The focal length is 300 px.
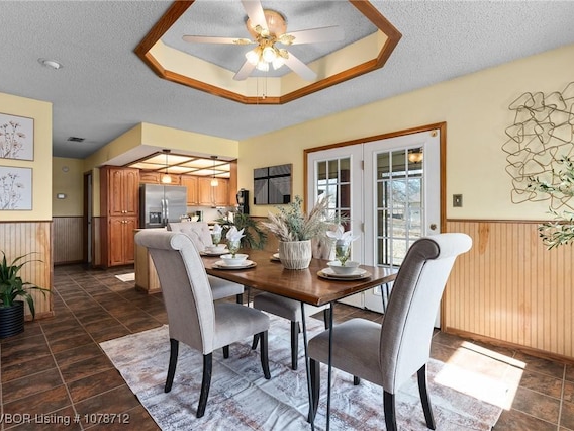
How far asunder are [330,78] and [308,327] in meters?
2.38

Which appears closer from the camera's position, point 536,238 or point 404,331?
point 404,331

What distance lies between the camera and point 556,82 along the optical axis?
2239 mm

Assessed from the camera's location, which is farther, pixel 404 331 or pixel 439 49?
pixel 439 49

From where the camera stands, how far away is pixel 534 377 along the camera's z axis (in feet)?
6.63

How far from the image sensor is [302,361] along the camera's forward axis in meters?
2.31

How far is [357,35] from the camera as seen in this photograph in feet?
8.22

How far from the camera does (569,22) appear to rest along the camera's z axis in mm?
1922

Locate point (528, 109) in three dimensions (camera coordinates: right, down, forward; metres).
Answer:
(1.92, -0.84, 2.36)

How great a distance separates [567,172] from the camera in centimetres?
207

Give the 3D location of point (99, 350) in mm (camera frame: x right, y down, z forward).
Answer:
(-1534, 1107, 2547)

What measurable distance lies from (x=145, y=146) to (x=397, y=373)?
13.7ft

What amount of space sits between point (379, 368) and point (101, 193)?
641 cm

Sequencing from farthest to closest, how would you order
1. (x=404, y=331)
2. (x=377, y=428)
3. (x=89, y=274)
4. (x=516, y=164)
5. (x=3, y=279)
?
(x=89, y=274) → (x=3, y=279) → (x=516, y=164) → (x=377, y=428) → (x=404, y=331)

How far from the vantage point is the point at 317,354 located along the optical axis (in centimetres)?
154

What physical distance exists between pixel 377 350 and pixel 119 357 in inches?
80.8

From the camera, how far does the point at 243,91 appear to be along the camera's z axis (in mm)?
3368

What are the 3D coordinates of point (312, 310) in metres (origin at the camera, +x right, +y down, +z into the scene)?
(0.18, 0.64, 2.07)

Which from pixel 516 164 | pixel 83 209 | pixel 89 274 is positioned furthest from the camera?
pixel 83 209

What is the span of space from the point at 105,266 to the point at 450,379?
20.1ft

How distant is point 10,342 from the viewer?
275 cm

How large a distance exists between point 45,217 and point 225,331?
2951mm

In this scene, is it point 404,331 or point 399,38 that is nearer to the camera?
point 404,331
